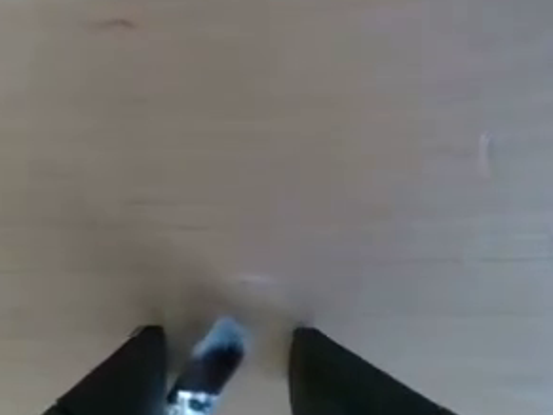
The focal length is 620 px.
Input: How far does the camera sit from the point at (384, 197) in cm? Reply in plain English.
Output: That's 9.3 centimetres.
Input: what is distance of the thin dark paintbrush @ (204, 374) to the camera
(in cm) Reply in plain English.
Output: Estimated at 9.8 centimetres.
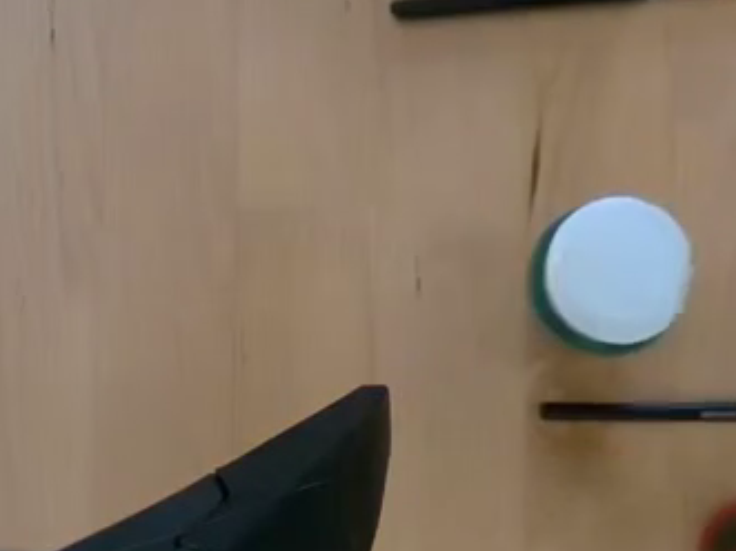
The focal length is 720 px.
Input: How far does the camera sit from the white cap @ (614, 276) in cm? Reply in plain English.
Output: That's 12.4 centimetres.
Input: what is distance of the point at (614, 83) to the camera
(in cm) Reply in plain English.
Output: Estimated at 22.3 centimetres.
